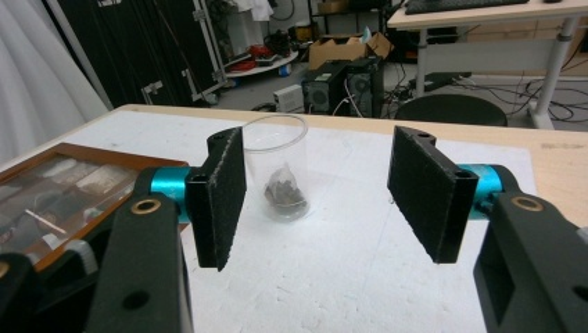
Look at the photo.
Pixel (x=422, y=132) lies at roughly 10 cm from the camera.
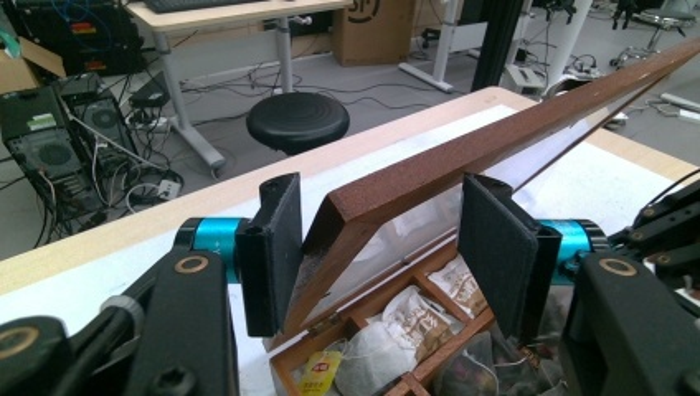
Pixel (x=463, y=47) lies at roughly 231 cm from the camera.
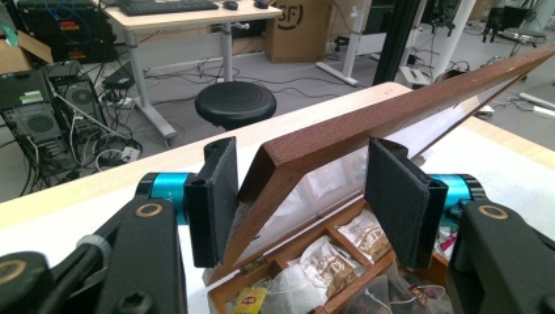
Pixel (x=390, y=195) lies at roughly 9 cm from the camera.
